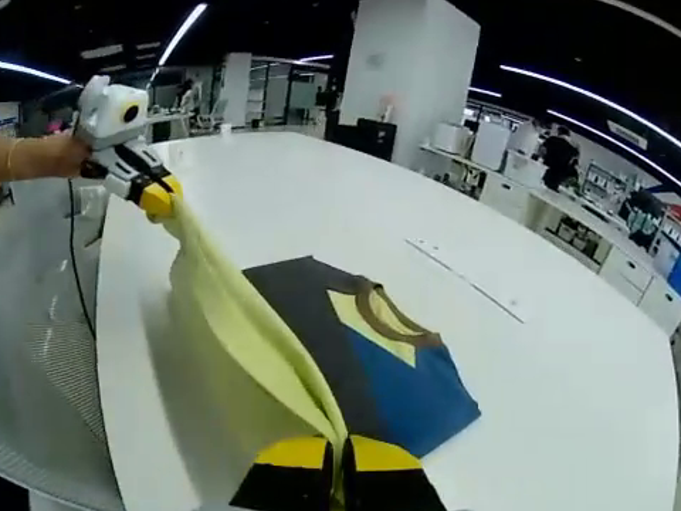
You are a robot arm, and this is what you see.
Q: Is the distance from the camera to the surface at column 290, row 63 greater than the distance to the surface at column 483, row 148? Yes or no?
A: Yes
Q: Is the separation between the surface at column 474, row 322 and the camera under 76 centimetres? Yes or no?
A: Yes
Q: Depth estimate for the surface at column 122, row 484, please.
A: Roughly 14.1 centimetres
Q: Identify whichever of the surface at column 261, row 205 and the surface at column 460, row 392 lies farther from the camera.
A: The surface at column 261, row 205
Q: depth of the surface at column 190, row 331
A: Roughly 31.0 centimetres
